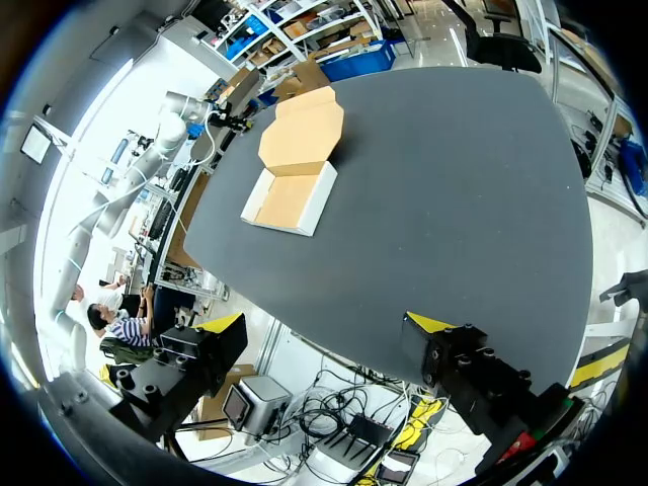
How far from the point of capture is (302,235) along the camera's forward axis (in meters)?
0.400

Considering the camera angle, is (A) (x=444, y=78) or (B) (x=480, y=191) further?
(A) (x=444, y=78)

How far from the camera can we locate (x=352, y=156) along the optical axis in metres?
0.402

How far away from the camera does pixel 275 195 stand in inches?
19.38

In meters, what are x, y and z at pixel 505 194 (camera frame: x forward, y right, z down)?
(0.221, 0.259, -0.070)

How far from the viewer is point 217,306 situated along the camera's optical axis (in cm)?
172.7

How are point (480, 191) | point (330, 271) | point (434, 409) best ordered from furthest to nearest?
point (434, 409)
point (330, 271)
point (480, 191)

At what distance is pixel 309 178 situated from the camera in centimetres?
44.7

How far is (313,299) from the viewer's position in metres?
0.339

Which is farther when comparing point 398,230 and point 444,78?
point 444,78

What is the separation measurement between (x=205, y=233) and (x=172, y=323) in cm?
153.7

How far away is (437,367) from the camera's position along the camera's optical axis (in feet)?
0.224

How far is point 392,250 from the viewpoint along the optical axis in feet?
0.973

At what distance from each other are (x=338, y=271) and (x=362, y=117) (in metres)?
0.357

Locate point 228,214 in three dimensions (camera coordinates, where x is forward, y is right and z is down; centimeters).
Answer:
(60.1, -30.0, -9.0)

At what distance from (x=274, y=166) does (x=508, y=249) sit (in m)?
0.493

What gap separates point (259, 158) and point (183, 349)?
2.149ft

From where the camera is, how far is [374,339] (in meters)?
0.265

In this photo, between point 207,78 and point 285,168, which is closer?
point 285,168

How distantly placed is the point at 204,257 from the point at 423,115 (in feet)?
2.335

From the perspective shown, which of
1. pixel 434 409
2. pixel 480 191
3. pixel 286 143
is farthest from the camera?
pixel 434 409

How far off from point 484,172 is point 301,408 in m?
1.225

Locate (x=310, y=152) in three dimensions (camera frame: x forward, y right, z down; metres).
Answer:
(0.403, -0.033, -0.184)
